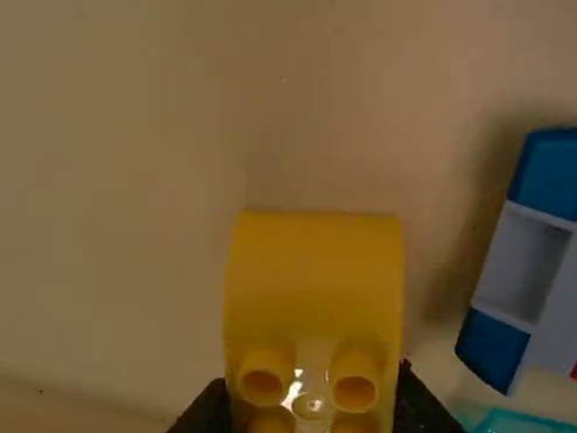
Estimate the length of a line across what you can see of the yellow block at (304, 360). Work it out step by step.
True size ≈ 3.1 cm
Edge pixels: (225, 359), (398, 363)
Size in the image = sqrt((398 - 225)^2 + (363 - 359)^2) = 173 px
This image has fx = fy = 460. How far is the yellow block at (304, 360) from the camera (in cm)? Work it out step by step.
Distance from the camera = focal length * true size / size in the image = 460 * 3.1 / 173 = 8.2 cm
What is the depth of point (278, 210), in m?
0.09
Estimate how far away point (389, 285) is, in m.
0.08
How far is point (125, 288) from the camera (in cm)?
10.5
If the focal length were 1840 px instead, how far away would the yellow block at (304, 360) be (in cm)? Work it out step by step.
Distance from the camera = focal length * true size / size in the image = 1840 * 3.1 / 173 = 33.0 cm
